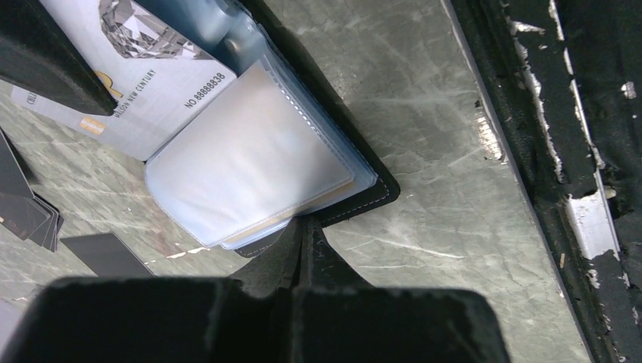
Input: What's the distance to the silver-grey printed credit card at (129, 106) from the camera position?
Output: Close to 4.8 inches.
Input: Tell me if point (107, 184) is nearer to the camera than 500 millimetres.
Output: Yes.
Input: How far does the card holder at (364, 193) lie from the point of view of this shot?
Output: Looks like 5.1 inches.
